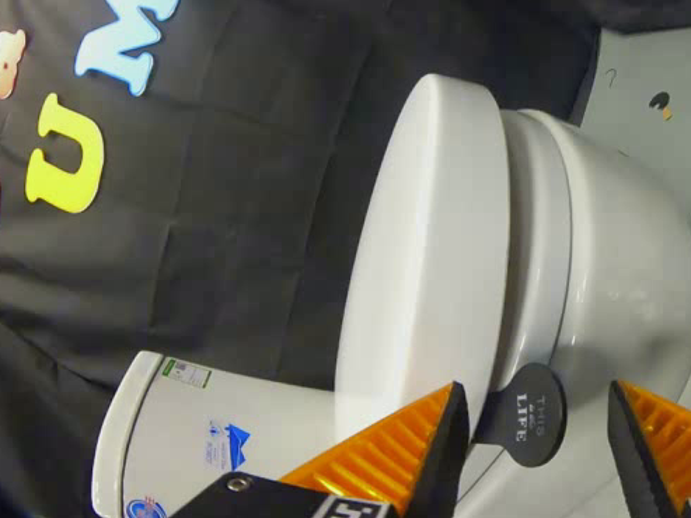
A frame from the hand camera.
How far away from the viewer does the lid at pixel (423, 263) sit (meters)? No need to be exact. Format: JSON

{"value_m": 0.18}

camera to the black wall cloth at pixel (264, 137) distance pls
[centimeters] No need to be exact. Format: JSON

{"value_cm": 112}

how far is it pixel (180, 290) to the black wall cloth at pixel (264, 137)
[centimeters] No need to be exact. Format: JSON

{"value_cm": 53}

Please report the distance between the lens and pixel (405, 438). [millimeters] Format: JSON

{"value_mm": 116}

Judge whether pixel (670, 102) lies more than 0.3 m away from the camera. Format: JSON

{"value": true}

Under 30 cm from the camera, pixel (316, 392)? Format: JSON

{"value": false}

